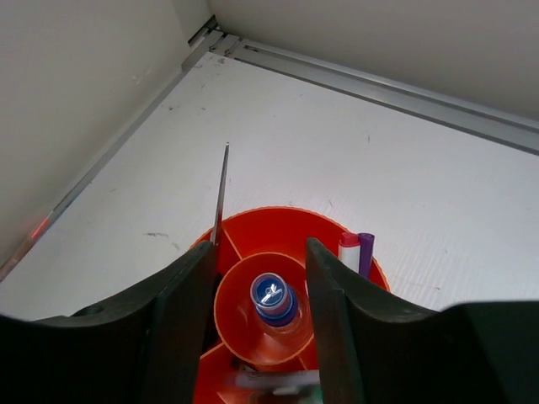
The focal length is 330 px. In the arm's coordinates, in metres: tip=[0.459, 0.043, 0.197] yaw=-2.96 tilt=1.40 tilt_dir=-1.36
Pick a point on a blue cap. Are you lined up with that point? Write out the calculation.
Blue cap: at (274, 299)
Where the gripper would land, going straight down: (273, 274)
Gap right in the picture ≈ 0.000 m
Gap up in the picture ≈ -0.014 m
Picture right, in the arm's axes = (cos(yaw), sin(yaw)) = (cos(-2.96), sin(-2.96)) = (-0.984, -0.181)
Picture up, in the arm's axes = (-sin(yaw), cos(yaw)) = (0.181, -0.984)
Move = gap right · picture right + gap up · picture up = 0.000 · (-0.984, -0.181) + (-0.014) · (0.181, -0.984) = (-0.003, 0.014) m
New position = tip + move = (0.459, 0.043) + (-0.003, 0.014) = (0.456, 0.057) m
Length of the move = √((-0.003)² + 0.014²) = 0.014 m
Lined up (within 0.02 m)? 0.014 < 0.02, so yes
